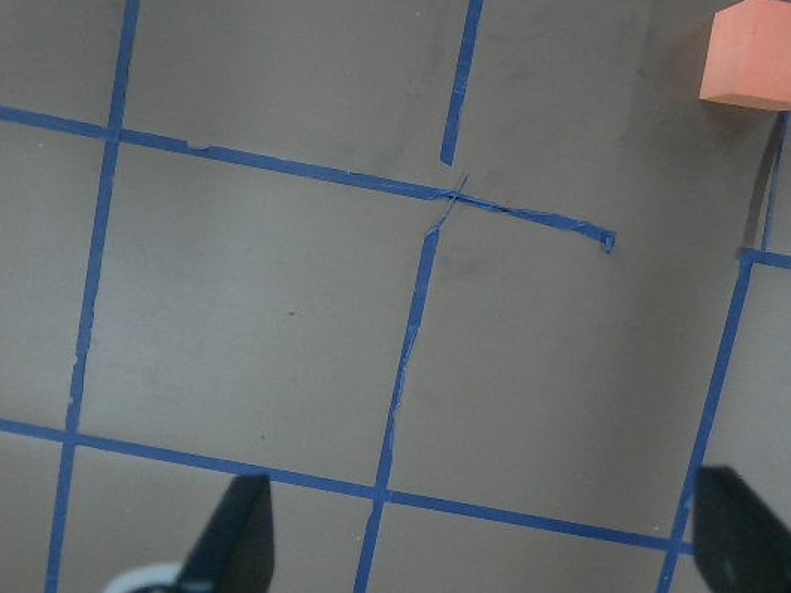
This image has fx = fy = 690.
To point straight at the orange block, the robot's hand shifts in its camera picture up.
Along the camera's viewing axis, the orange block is 44.5 cm out.
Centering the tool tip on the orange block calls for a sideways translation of 20.7 cm to the right.
